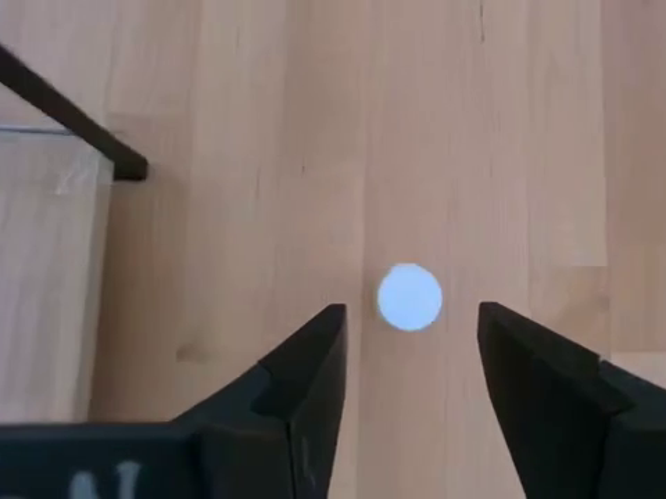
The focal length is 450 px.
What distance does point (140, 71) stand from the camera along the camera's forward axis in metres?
0.26

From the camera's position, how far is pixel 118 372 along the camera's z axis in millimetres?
241

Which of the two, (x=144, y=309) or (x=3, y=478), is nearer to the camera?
(x=3, y=478)

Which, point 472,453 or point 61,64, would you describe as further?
point 61,64

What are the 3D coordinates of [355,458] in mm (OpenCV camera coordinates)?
(12, 109, 235)

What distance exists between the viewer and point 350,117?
0.25 metres

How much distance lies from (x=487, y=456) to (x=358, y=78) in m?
0.22

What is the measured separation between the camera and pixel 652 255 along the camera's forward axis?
0.796 ft

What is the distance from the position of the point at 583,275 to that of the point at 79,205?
0.838ft

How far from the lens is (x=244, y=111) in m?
0.25

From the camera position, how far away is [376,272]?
0.800 ft

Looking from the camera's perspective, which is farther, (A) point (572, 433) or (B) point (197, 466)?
(A) point (572, 433)

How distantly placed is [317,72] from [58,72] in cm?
14.0

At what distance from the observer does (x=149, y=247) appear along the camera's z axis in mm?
247

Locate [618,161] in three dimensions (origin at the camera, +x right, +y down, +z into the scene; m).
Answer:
(0.166, -0.051, 0.248)

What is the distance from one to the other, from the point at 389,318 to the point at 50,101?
146 millimetres

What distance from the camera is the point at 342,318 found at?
3.76 inches

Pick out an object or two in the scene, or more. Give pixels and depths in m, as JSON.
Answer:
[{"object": "white-capped bottle", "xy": [411, 300], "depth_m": 0.181}]
